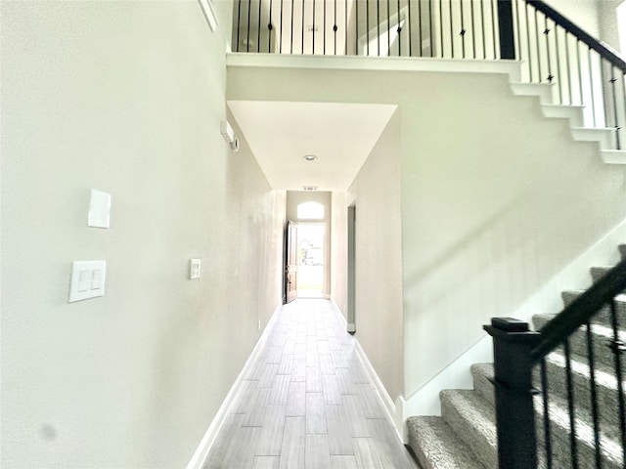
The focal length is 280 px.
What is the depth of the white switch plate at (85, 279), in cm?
85.1
